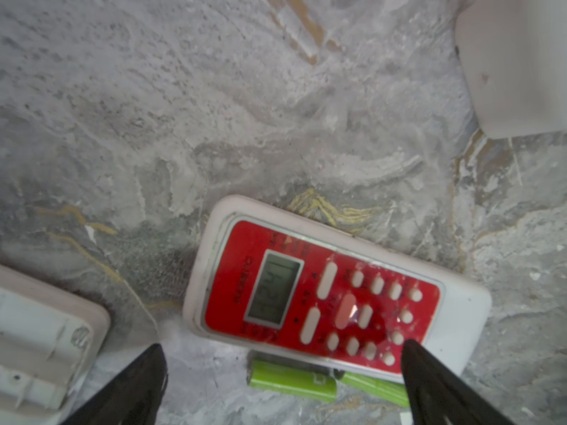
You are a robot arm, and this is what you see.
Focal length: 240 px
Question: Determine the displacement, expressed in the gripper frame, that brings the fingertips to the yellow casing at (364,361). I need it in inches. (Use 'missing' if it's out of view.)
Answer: missing

Question: Give a pixel on a white casing, and its distance along the optical axis in inches. (Use 'missing' if it's out of view.)
Answer: (12,332), 3.7 inches

